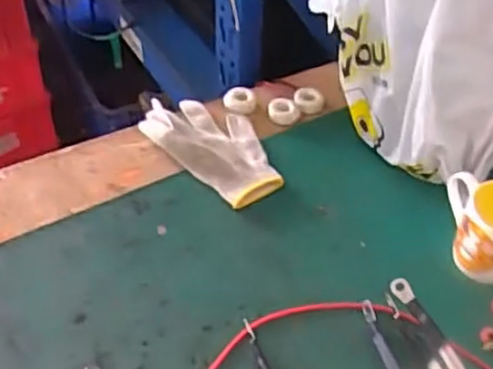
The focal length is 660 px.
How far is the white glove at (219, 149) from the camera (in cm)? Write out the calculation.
Endpoints: (152, 98), (272, 194)
True size ≈ 19.6 cm
Size in the image = sqrt((272 - 152)^2 + (194 - 98)^2) = 154 px
Depth = focal length * true size / size in the image = 660 * 19.6 / 154 = 84.0 cm
